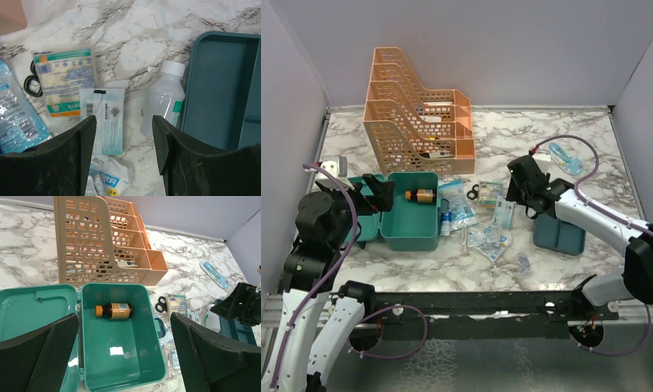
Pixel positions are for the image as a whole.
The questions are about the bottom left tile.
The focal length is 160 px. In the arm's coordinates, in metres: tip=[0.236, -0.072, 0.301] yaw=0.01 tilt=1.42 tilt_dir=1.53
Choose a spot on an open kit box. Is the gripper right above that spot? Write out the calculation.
Open kit box: at (123, 363)
Going straight down, the gripper lands at: (89, 361)
Gap right in the picture: about 0.085 m
Gap up in the picture: about -0.001 m
Picture right, in the arm's axes = (cos(yaw), sin(yaw)) = (cos(0.01), sin(0.01)) = (1.000, 0.010)
Picture up, in the arm's axes = (-sin(yaw), cos(yaw)) = (-0.010, 1.000)
Move = gap right * picture right + gap up * picture up = 0.085 * (1.000, 0.010) + (-0.001) * (-0.010, 1.000) = (0.085, 0.000) m
New position = tip + move = (0.236, -0.072) + (0.085, 0.000) = (0.321, -0.072) m
Length of the move = sqrt(0.085^2 + 0.000^2) = 0.085 m
Lined up (within 0.02 m)? 0.085 >= 0.02, so no
